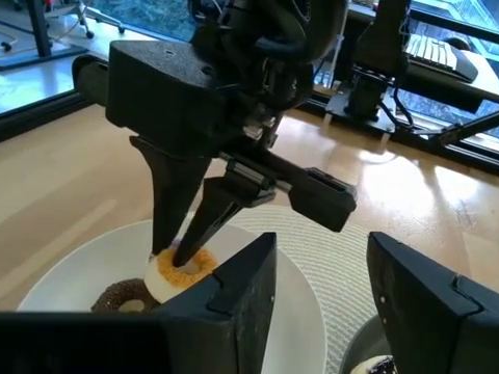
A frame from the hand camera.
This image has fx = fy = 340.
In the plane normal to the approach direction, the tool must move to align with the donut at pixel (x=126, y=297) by 117 mm left and 84 mm down.
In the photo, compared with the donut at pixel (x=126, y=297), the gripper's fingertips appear higher.
